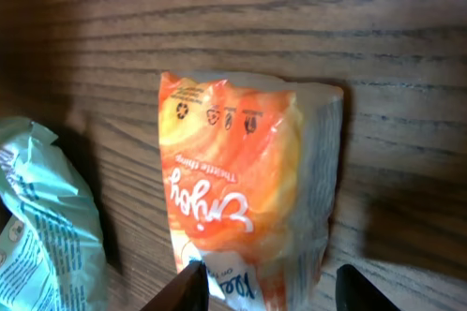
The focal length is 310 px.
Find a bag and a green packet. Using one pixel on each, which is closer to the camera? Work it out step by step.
Bag: at (249, 125), depth: about 7.6 cm
Green packet: at (43, 267), depth: about 16.1 cm
Compare the depths: 7.6 < 16.1
Closer to the camera: bag
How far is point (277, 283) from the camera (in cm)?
8.6
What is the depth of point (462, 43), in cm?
7.5
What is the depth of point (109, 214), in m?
0.170
